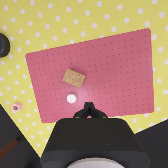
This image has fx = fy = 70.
Along the camera's viewing axis, the box at [73, 78] is 23.4 centimeters out.
Along the camera's viewing axis, the nut at [15, 107] is 29.6 centimeters out.
Along the camera's viewing axis, the cap at [71, 98] is 26.0 centimeters out.
